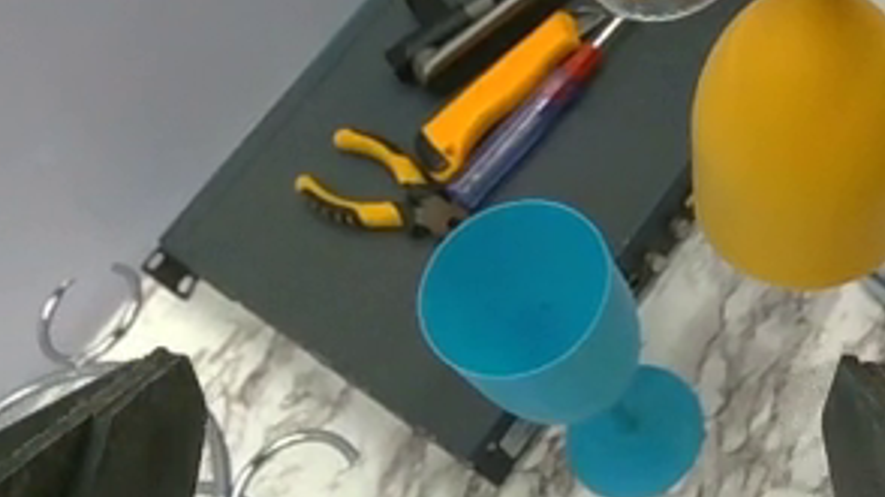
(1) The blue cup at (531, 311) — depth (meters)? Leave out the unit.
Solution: 0.55
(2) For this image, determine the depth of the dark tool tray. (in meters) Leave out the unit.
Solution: 0.68
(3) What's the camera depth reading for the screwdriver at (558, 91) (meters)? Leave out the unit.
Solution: 0.68
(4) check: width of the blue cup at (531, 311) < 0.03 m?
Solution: No
